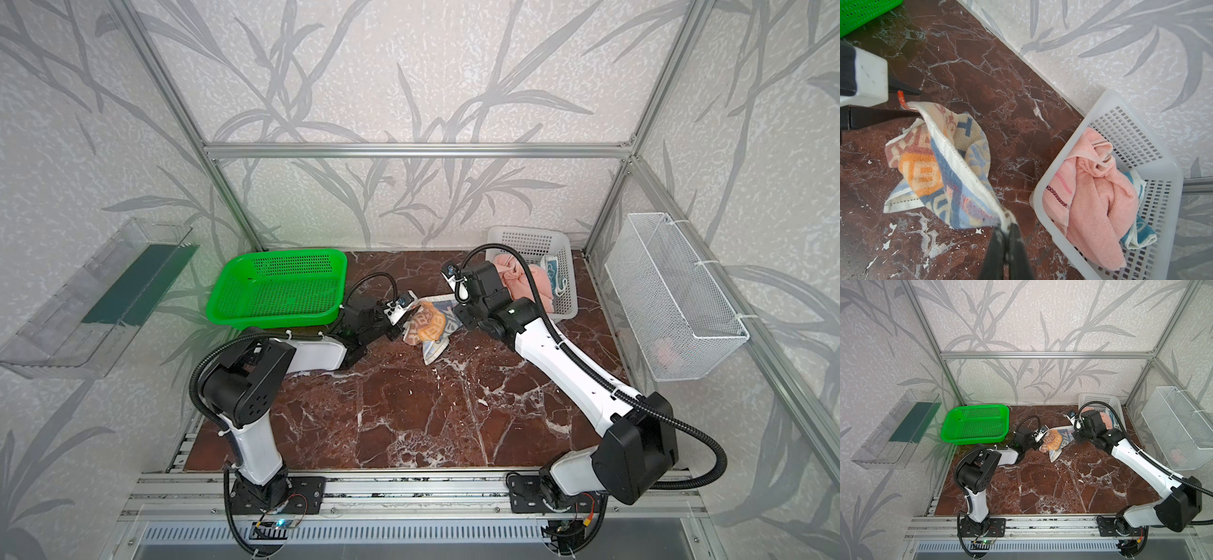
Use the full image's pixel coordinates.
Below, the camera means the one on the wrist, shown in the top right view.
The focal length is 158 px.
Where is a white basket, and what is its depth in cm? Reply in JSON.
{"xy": [1132, 136], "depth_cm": 40.2}
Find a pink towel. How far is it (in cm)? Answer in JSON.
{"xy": [1094, 194], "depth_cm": 30.7}
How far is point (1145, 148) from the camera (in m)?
0.401
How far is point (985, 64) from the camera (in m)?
0.407
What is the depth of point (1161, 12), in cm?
28.4
